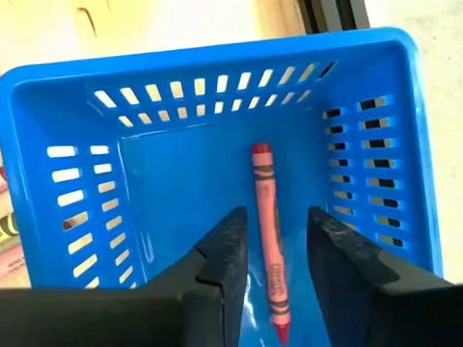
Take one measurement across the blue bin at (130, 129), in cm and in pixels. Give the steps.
Physical span ≈ 11.4 cm
Edge pixels: (18, 223), (432, 178)
Apparent span = √((432 - 18)² + (223 - 178)²) = 416 px
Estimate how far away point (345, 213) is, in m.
0.14
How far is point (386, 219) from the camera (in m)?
0.11
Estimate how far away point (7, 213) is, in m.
0.12
